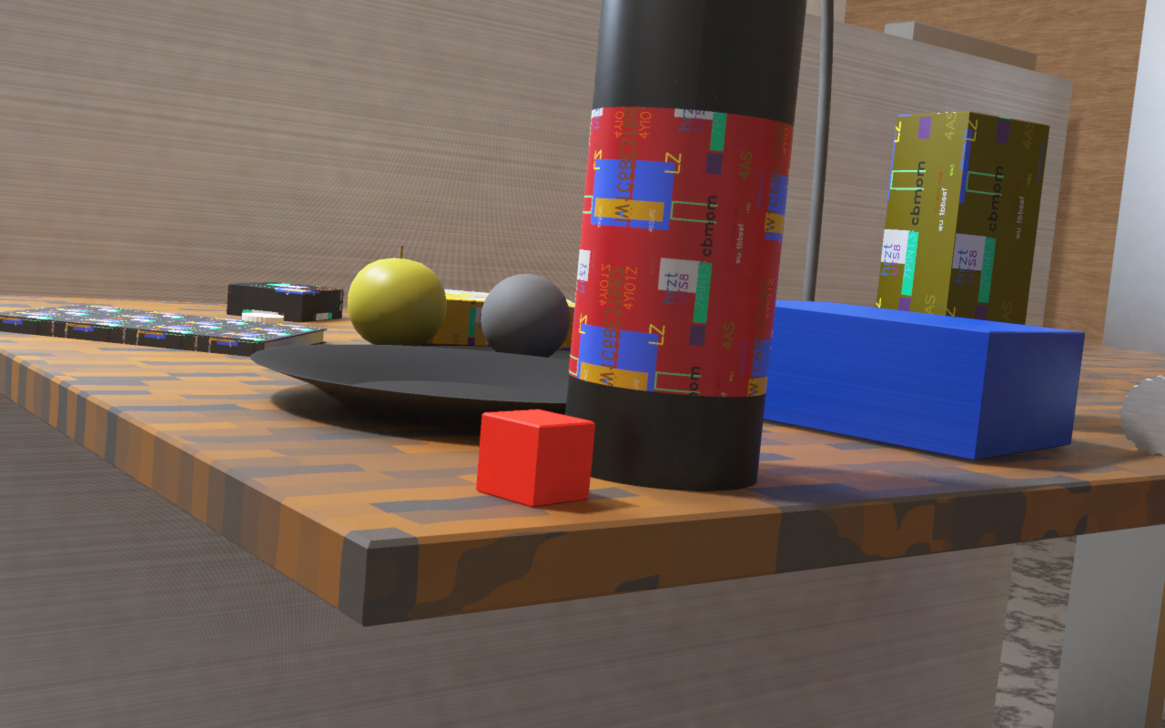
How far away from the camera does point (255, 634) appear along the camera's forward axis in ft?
4.463

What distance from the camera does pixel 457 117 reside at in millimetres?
1423

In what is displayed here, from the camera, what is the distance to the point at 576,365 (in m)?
0.550

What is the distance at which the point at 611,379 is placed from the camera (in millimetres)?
531

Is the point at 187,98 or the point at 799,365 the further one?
the point at 187,98

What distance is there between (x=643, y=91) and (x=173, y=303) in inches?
32.96

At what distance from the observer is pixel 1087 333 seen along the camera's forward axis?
4.562 m

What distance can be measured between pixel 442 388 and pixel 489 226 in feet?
2.458

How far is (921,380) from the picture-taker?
0.686 metres

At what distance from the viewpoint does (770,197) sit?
0.530 m

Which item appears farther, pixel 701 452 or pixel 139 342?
pixel 139 342

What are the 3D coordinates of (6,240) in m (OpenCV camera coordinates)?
(-0.524, -0.112, 1.160)

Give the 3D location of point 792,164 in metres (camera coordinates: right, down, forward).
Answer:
(0.288, -0.274, 1.748)

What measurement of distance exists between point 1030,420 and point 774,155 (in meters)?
0.281

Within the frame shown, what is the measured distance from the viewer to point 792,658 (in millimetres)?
1885

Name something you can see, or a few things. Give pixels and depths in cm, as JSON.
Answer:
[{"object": "block", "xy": [535, 457], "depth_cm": 46.7}]

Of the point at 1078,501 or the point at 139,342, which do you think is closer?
the point at 1078,501

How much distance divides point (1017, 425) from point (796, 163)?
109.7 cm
